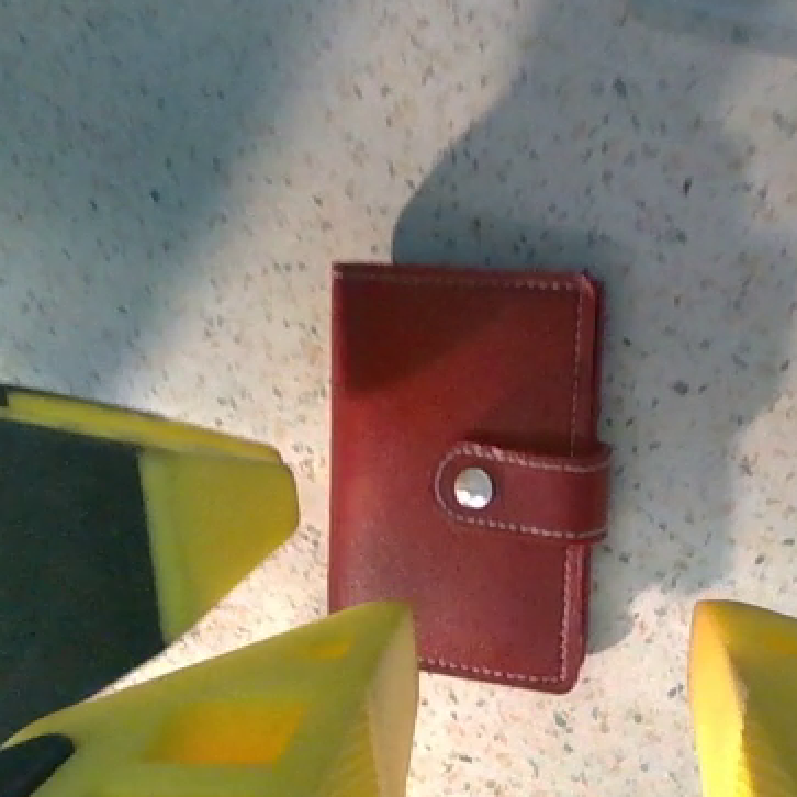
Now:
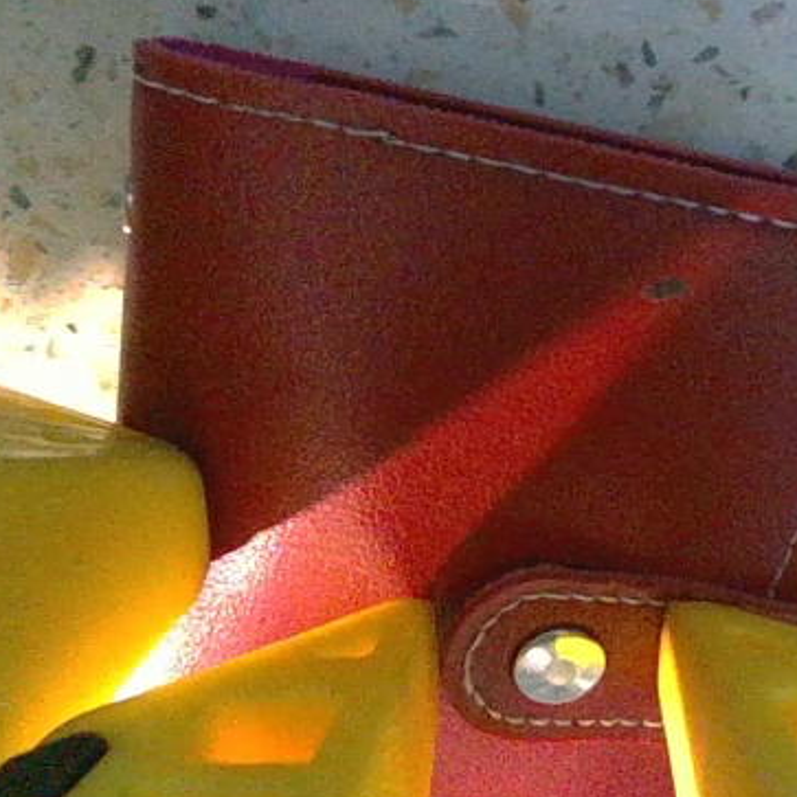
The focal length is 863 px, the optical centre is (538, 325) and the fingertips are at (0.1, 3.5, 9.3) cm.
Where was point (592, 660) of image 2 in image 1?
[485, 486]
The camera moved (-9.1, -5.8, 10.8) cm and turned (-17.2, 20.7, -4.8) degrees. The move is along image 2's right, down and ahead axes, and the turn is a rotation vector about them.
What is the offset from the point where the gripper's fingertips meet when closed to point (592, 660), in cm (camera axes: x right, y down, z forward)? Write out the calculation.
In image 1: (485, 486)
Lens distortion: small
Corrected for the turn = (485, 486) rotated by (17.2, -20.7, 4.8) degrees = (147, 205)
Parallax in y = 205 - 660 = -455 px
Pixels from centre = 205 - 325 = -120 px
Depth = (focal length × move down - pixels from centre × move ahead) / parallax = (863 × (-5.8) - (-120) × 10.8) / (-455) = (-5005.4 - (-1296)) / (-455) = -3709.4 / (-455) = 8.2 cm
Right of the camera = (x - centre x) × depth / focal length = (592 - 538) × 8.2 / 863 = 0.5 cm
Down from the camera = (y - centre y) × depth / focal length = (660 - 325) × 8.2 / 863 = 3.2 cm
From the fingertips = (right, down, depth) - fingertips = (0.5, 3.2, 8.2) - (0.1, 3.5, 9.3) = (0.4, -0.3, -1.1) cm
Would the fingertips close on that exact spot? yes
